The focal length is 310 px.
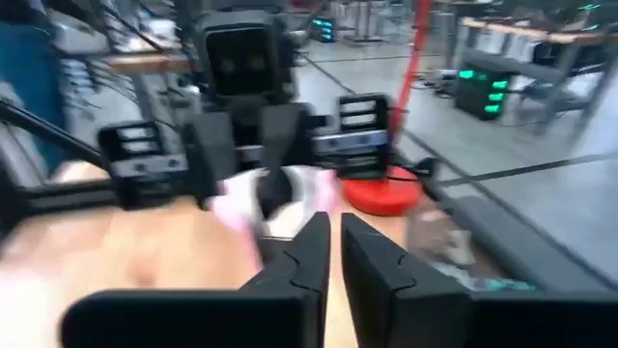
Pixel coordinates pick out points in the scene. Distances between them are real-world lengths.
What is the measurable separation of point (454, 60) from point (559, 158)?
7.468ft

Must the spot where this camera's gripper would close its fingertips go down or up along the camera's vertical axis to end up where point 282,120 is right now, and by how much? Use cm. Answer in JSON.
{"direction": "up", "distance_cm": 4.8}

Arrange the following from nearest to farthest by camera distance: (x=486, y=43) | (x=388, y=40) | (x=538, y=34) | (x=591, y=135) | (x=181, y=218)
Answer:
(x=181, y=218) → (x=538, y=34) → (x=591, y=135) → (x=486, y=43) → (x=388, y=40)

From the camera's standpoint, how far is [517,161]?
2.516m

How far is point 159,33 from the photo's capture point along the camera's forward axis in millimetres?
2100

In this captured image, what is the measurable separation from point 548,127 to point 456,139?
3.564ft

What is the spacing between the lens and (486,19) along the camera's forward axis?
3.342m

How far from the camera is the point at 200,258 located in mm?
468

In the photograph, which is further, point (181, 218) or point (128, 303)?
point (181, 218)

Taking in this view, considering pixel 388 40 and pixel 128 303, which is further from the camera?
pixel 388 40

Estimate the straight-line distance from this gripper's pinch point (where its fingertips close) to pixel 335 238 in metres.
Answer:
0.407

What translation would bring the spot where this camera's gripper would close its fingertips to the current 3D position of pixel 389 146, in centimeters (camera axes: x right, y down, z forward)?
(4.8, -3.7, 11.4)

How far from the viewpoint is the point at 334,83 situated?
413.0cm

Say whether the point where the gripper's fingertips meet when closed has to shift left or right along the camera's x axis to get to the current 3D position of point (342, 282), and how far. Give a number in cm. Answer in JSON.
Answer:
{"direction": "right", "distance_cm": 3.7}

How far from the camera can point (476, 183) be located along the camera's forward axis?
226.6 centimetres

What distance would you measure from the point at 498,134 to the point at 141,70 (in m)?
3.003

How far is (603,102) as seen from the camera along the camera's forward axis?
363.8cm

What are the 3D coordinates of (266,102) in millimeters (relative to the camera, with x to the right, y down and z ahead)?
(-28, -47, 212)

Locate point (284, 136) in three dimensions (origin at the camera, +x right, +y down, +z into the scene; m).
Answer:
(-0.013, -0.019, 0.168)

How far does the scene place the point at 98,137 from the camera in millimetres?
189

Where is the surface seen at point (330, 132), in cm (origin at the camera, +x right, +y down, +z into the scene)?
(1.6, -2.7, 21.5)

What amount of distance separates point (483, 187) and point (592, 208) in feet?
2.103

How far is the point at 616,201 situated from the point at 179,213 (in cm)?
275.8

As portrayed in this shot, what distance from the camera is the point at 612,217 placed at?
193.7cm

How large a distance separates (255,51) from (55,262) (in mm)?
474

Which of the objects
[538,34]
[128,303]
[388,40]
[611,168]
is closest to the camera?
[128,303]

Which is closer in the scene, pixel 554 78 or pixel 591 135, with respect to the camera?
pixel 554 78
